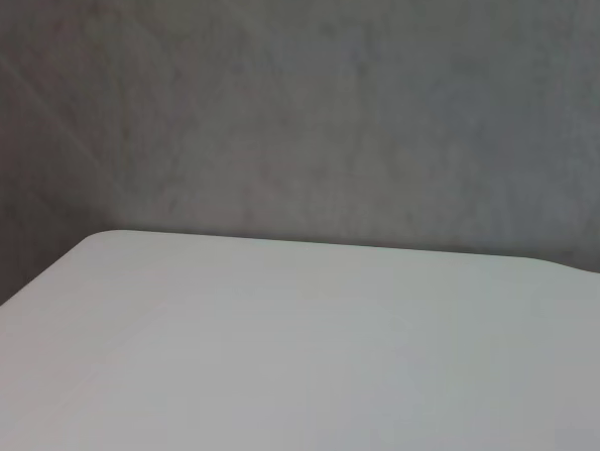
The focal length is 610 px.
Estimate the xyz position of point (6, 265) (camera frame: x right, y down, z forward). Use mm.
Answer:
(-272, 37, 570)

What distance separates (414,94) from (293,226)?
0.145 meters

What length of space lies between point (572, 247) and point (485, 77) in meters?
0.151

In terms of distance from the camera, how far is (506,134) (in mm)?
467

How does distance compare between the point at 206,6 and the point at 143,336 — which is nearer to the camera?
the point at 143,336

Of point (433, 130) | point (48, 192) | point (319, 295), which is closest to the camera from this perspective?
point (319, 295)

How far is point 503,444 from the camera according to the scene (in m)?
0.283

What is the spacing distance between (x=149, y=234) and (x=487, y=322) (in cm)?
28.3

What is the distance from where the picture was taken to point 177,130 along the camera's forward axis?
1.648 feet

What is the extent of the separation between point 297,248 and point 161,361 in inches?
7.40

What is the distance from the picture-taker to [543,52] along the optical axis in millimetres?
445

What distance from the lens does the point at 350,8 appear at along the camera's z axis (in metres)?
0.453

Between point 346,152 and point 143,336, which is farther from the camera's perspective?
point 346,152

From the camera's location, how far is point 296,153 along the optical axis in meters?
0.495

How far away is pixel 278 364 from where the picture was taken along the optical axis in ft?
1.107

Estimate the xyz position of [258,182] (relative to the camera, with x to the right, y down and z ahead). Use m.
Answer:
(-0.034, -0.036, 0.508)

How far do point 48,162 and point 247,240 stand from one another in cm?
18.5

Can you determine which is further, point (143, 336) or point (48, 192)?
point (48, 192)

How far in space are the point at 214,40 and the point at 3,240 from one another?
27.1cm

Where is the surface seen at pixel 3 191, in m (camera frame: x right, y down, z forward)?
(-0.262, -0.030, 0.543)

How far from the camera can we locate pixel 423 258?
0.488 m

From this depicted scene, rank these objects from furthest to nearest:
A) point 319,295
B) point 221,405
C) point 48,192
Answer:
point 48,192
point 319,295
point 221,405

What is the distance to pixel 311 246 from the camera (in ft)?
1.659
